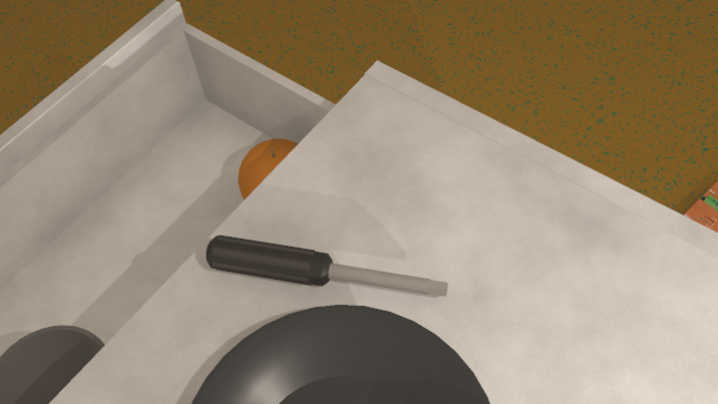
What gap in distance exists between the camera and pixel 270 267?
0.431 m

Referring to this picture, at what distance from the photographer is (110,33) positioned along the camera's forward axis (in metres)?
1.307

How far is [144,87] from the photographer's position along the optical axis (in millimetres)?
612

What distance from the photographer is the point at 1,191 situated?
0.540 metres

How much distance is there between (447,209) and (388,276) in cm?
6.7

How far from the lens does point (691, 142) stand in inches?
44.26

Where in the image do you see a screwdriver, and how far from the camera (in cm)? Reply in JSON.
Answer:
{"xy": [305, 266], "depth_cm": 42.6}

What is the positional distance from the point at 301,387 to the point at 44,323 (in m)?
0.267

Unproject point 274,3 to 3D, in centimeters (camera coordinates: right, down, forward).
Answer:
(-15.0, -35.1, 133.0)

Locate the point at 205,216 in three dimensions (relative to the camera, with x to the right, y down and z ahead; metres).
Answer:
(-0.127, 0.012, 0.618)

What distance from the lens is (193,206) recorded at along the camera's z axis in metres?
0.624

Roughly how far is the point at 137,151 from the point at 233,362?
303 millimetres

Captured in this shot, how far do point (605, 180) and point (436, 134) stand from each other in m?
0.111

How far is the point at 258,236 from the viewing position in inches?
18.20

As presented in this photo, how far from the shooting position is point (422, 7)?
51.48 inches
